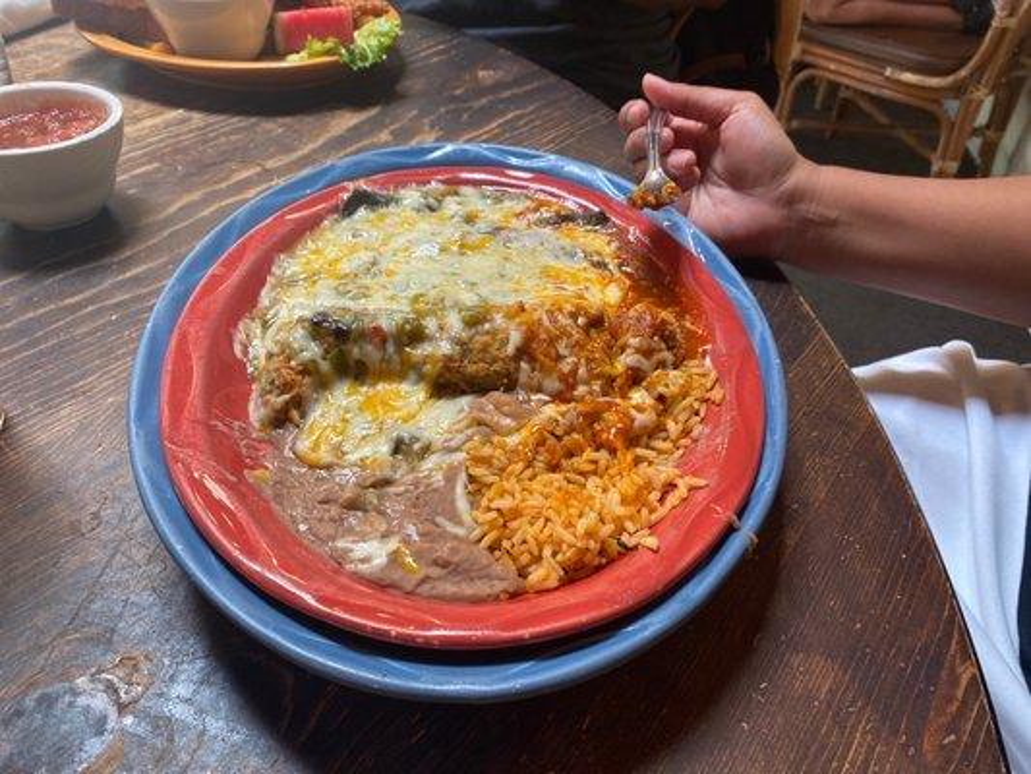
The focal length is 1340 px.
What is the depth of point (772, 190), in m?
0.81
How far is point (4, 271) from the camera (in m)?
0.79
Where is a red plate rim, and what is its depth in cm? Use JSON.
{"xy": [364, 602], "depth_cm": 57.1}
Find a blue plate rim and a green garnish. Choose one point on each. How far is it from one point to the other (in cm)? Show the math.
Blue plate rim: pixel (372, 654), depth ≈ 56.5 cm
Green garnish: pixel (358, 49), depth ≈ 98.5 cm
Offset in the image plane ≈ 36.6 cm
Depth offset = 98.5 - 56.5 = 42.0 cm
Distance = √(offset in the image plane² + depth offset²) = √(36.6² + 42.0²) = 55.7 cm
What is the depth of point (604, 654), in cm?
56.3
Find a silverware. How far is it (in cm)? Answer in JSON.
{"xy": [654, 173], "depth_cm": 79.5}
